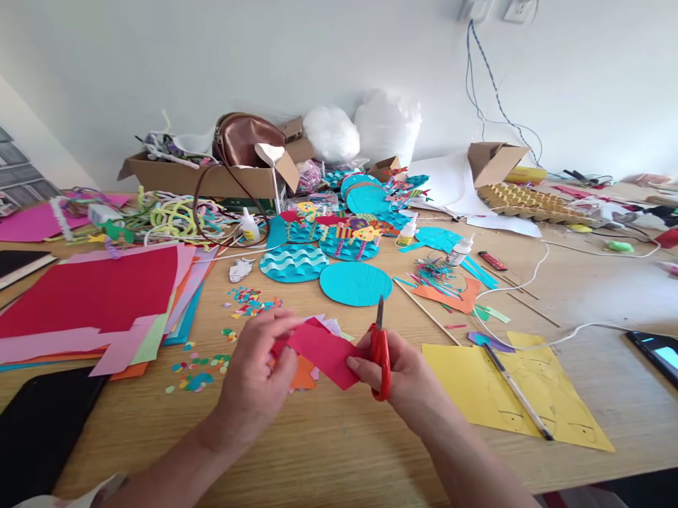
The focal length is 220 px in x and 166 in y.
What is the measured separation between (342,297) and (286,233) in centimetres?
24.0

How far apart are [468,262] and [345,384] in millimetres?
456

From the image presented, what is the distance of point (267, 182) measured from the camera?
1.732 feet

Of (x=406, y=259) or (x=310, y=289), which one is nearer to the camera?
(x=310, y=289)

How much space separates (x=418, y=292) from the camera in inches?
17.03

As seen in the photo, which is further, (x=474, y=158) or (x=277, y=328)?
(x=474, y=158)

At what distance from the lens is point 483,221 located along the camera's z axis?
73.2 cm

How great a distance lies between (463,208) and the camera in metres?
0.777

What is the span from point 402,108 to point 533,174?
0.842m

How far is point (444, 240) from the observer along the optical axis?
60.6 centimetres

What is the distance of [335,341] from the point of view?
0.234 meters

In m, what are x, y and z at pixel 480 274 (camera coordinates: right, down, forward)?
(0.315, 0.061, 0.498)

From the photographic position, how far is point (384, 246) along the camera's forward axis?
56.5 centimetres

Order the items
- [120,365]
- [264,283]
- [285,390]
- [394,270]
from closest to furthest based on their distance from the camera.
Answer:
[285,390] < [120,365] < [264,283] < [394,270]

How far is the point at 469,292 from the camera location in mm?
444

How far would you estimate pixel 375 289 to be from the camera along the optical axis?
42.4 centimetres

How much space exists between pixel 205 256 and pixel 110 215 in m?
0.255

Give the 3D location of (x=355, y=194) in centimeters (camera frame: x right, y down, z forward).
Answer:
(5.1, -24.7, 69.4)

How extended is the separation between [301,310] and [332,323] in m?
0.061

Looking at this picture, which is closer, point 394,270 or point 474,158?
point 394,270

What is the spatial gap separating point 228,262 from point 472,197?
0.893 meters

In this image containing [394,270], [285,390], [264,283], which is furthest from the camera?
[394,270]

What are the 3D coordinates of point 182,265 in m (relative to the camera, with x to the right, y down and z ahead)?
(-0.305, 0.030, 0.425)
